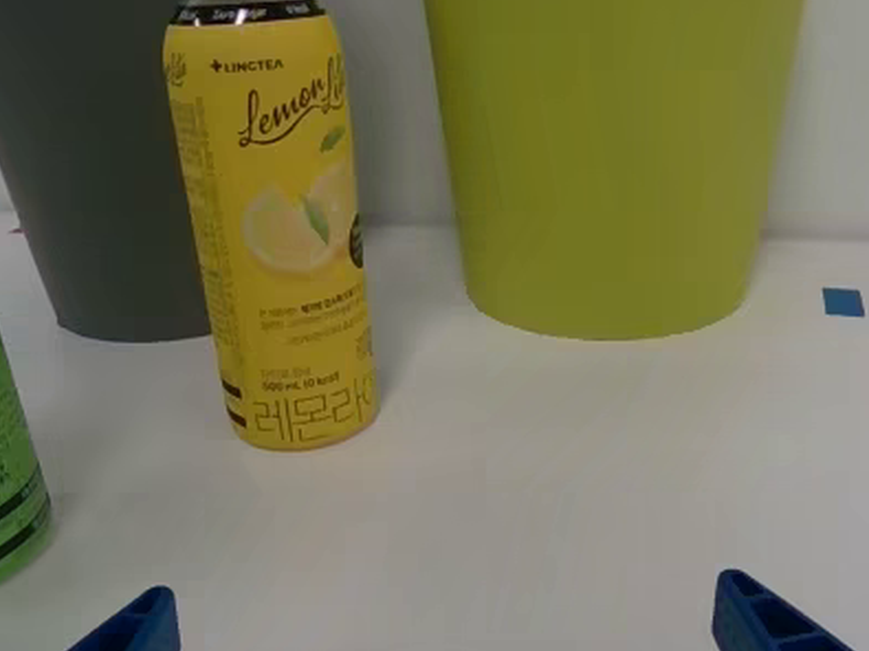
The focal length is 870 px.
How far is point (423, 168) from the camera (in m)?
0.612
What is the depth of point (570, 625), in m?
0.255
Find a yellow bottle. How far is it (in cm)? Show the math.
Pixel: (258, 100)
Edge pixels: (185, 175), (350, 146)
Size in the image = sqrt((350 - 185)**2 + (175 - 146)**2) = 168 px
True size ~ 6.0 cm
Distance = focal length * true size / size in the image = 870 * 6.0 / 168 = 31.1 cm
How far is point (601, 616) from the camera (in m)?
0.258
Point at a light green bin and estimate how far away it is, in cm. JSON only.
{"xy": [614, 36], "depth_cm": 36.1}
